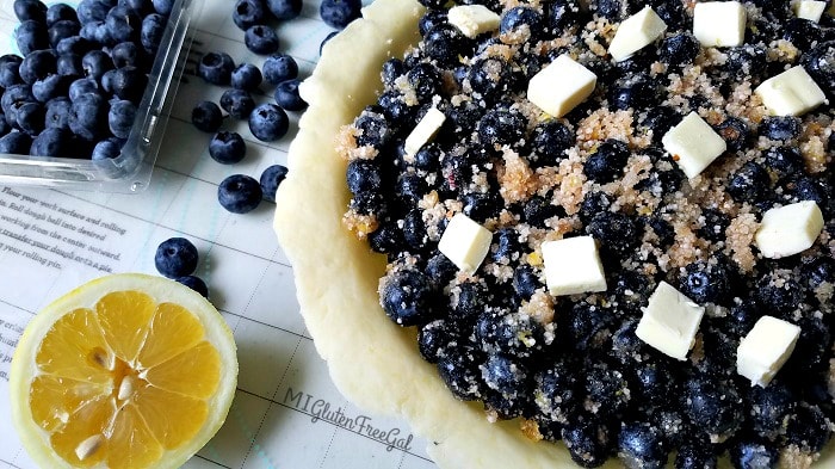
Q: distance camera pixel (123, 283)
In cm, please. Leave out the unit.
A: 36.0
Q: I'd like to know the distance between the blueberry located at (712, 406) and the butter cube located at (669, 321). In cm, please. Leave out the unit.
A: 2.4
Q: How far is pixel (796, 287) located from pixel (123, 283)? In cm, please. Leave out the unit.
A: 20.3
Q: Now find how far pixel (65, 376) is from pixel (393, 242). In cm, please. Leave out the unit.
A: 11.4
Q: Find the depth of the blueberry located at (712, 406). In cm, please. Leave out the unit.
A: 28.3
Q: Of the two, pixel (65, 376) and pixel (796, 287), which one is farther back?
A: pixel (65, 376)
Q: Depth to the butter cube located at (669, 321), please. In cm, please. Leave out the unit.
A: 28.5
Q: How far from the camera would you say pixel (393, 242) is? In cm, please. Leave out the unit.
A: 32.2
